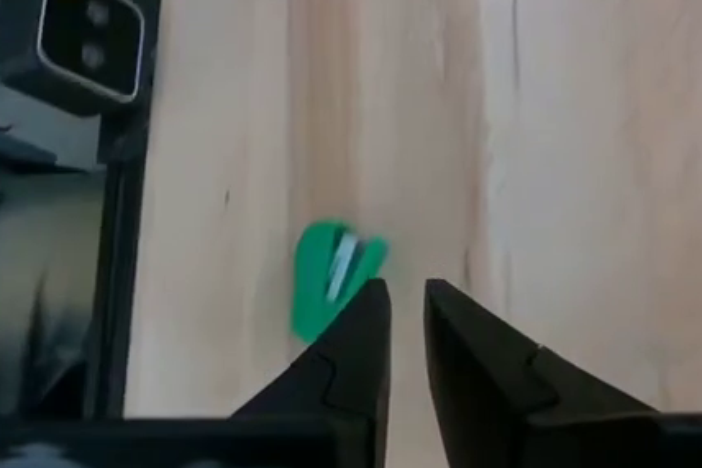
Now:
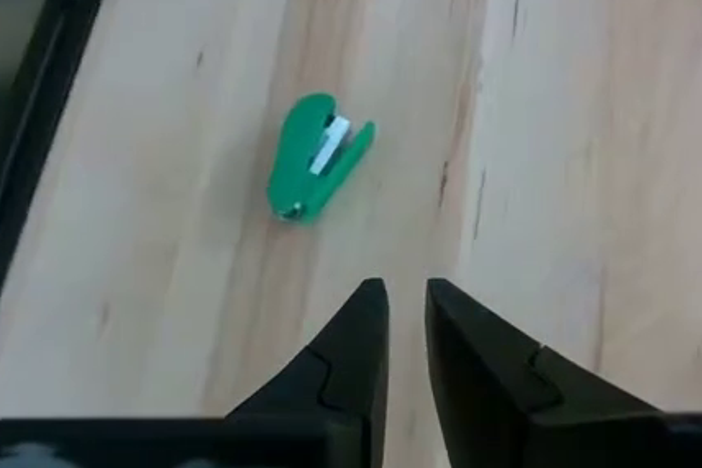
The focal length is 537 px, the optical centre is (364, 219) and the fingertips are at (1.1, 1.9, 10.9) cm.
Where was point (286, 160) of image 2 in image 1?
[303, 290]
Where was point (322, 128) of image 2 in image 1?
[331, 253]
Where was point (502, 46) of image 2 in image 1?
[507, 107]
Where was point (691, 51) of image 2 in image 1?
out of view
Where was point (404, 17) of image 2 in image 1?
[399, 105]
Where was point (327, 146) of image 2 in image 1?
[340, 269]
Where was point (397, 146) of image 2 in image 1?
[410, 252]
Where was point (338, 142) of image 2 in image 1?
[348, 263]
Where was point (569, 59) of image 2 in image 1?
[585, 99]
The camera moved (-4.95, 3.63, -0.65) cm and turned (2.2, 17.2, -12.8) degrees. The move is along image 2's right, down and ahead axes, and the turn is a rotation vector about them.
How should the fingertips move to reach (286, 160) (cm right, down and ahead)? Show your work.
Same point in image 1: (303, 290)
Lens distortion: small
With the camera's turn undone = (303, 290) rotated by (-2.2, -17.2, 12.8) degrees = (110, 282)
Parallax in x = 110 - 286 = -176 px
Pixels from centre = 110 - 364 = -254 px
Depth = (focal length * move right - pixels from centre * move ahead) / parallax = (537 * (-4.95) - (-254) * (-0.65)) / (-176) = (-2658.15 - 165.1) / (-176) = -2823.25 / (-176) = 16.0 cm
Right of the camera = (x - centre x) * depth / focal length = (286 - 364) * 16.0 / 537 = -2.3 cm
Down from the camera = (y - centre y) * depth / focal length = (160 - 219) * 16.0 / 537 = -1.8 cm
From the fingertips = (right, down, depth) - fingertips = (-2.3, -1.8, 16.0) - (1.1, 1.9, 10.9) = (-3.4, -3.7, 5.1) cm
Between the fingers? no
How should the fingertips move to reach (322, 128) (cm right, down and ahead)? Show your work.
Same point in image 1: (331, 253)
Lens distortion: small
With the camera's turn undone = (331, 253) rotated by (-2.2, -17.2, 12.8) degrees = (152, 249)
Parallax in x = 152 - 322 = -170 px
Pixels from centre = 152 - 364 = -212 px
Depth = (focal length * move right - pixels from centre * move ahead) / parallax = (537 * (-4.95) - (-212) * (-0.65)) / (-170) = (-2658.15 - 137.8) / (-170) = -2795.95 / (-170) = 16.4 cm
Right of the camera = (x - centre x) * depth / focal length = (322 - 364) * 16.4 / 537 = -1.3 cm
Down from the camera = (y - centre y) * depth / focal length = (128 - 219) * 16.4 / 537 = -2.8 cm
From the fingertips = (right, down, depth) - fingertips = (-1.3, -2.8, 16.4) - (1.1, 1.9, 10.9) = (-2.4, -4.7, 5.5) cm
Between the fingers? no
